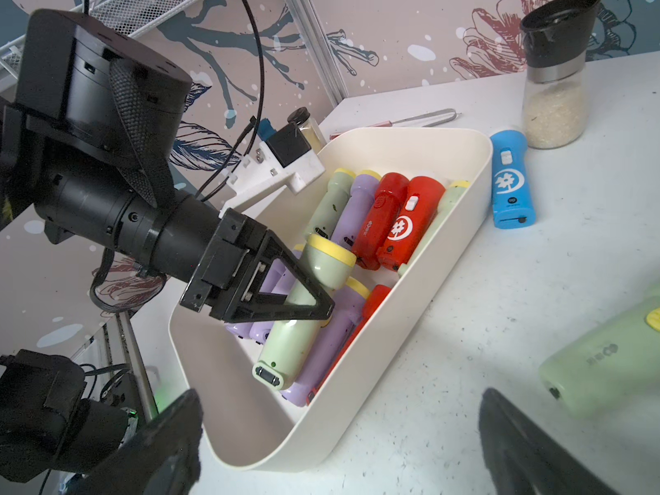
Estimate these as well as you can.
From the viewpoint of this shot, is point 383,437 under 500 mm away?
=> yes
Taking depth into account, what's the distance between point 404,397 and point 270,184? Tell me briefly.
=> About 201 mm apart.
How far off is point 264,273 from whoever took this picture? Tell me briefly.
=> Somewhere near 204 mm.
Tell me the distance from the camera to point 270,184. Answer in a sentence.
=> Its depth is about 217 mm.
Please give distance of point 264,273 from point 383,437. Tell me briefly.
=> Roughly 160 mm.
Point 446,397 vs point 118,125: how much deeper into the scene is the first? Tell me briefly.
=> Estimated 63 mm.
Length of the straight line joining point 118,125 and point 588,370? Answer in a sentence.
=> I get 307 mm.
